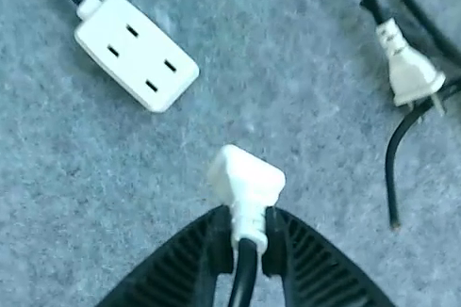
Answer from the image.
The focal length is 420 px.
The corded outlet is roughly three centimetres across.
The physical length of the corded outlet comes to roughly six centimetres.
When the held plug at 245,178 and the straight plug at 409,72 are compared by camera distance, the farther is the straight plug.
